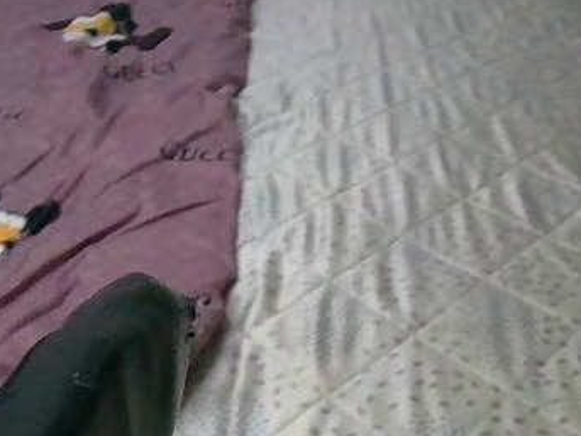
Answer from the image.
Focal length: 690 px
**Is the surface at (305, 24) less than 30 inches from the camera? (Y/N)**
N

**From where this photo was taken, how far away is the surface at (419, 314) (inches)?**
22.9 inches

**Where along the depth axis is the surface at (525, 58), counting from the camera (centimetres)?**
99.4 centimetres

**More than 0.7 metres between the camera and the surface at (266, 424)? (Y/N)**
N

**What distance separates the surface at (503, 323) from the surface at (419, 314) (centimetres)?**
7.3 centimetres

